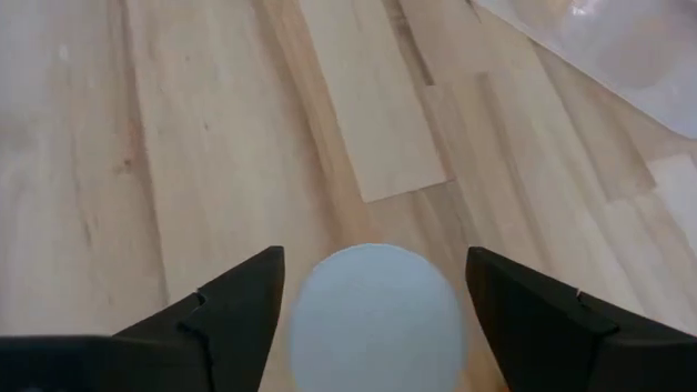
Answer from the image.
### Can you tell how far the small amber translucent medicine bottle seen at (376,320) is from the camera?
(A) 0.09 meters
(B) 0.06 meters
A

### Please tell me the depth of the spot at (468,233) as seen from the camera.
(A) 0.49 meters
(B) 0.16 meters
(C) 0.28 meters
B

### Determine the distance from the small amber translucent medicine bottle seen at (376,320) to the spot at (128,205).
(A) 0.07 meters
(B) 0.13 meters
B

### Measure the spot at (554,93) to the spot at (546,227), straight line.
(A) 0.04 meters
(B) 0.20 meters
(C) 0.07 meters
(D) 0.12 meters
C

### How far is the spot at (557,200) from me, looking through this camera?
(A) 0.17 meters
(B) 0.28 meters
A

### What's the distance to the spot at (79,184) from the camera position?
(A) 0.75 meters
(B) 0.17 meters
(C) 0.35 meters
B

